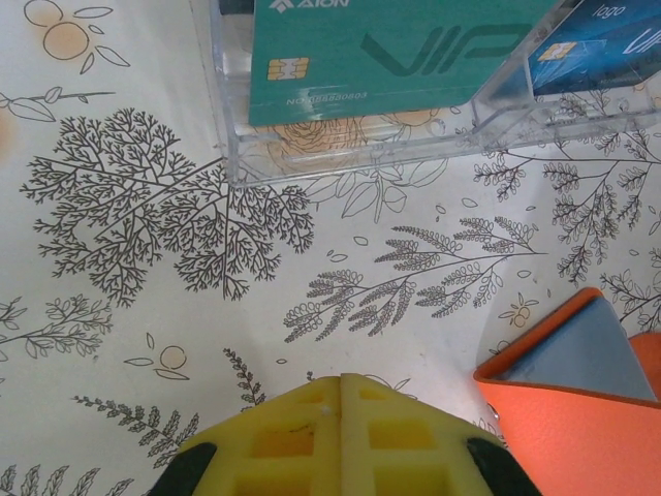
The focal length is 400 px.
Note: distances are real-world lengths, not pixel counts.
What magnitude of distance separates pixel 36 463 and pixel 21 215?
7.0 centimetres

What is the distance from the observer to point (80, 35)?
0.123m

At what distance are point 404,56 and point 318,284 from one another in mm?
76

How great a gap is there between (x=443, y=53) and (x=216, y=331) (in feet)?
0.364

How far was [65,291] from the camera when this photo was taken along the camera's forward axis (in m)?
0.117

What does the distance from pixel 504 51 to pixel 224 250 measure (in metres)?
0.111

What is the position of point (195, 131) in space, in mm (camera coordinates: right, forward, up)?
(-45, 131, 38)

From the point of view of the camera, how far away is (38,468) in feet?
0.365

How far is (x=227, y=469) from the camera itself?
5.7 centimetres

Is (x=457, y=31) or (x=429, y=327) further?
(x=429, y=327)

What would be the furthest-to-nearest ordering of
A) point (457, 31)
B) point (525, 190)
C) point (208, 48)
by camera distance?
point (525, 190) > point (208, 48) > point (457, 31)

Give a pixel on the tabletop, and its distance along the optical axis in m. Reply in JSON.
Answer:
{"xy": [155, 310], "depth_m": 0.123}

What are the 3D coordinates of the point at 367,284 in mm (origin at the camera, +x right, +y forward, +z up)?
(12, 143, -13)

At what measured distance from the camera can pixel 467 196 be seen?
0.157 metres

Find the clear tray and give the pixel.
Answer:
[235, 165]

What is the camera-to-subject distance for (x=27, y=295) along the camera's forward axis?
11.4 centimetres

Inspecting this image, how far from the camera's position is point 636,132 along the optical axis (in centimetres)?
18.6

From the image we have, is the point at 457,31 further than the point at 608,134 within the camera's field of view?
No

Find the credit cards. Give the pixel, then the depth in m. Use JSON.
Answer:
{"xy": [392, 52], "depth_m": 0.115}

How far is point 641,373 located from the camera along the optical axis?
6.47 inches
